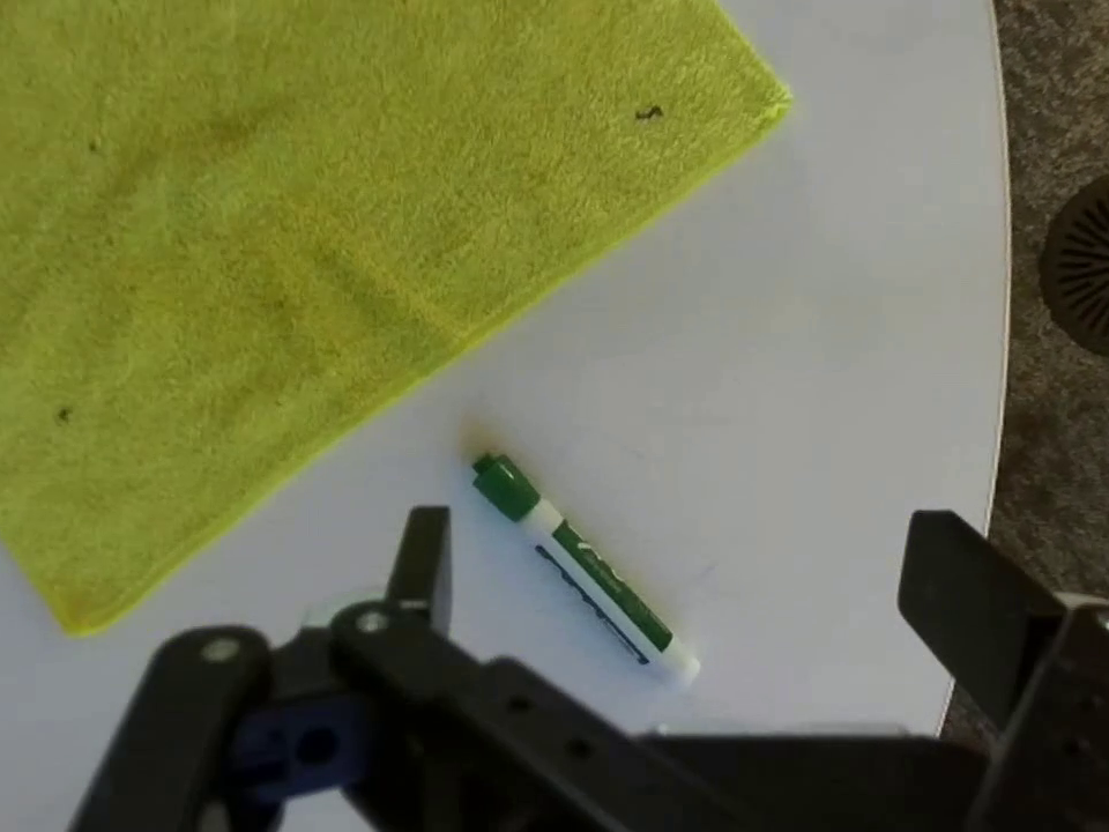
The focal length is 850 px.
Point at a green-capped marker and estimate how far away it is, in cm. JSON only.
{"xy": [595, 580], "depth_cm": 33.5}
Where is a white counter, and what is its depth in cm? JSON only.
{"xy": [818, 336], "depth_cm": 33.6}
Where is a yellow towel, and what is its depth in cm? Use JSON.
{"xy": [238, 255], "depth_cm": 34.3}
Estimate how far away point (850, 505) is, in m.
0.342
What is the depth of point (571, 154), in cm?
33.1
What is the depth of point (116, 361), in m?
0.352
